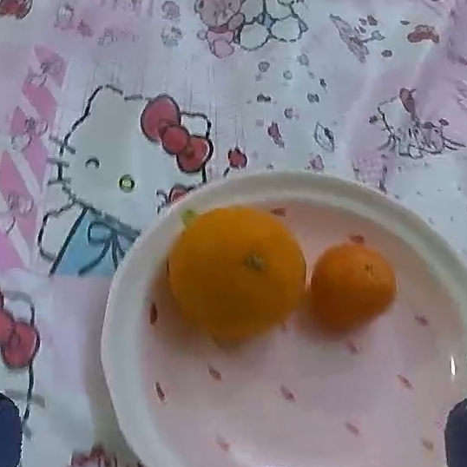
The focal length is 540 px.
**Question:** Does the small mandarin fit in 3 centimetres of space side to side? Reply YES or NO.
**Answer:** NO

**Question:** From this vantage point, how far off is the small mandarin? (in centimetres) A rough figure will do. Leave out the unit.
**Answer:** 25

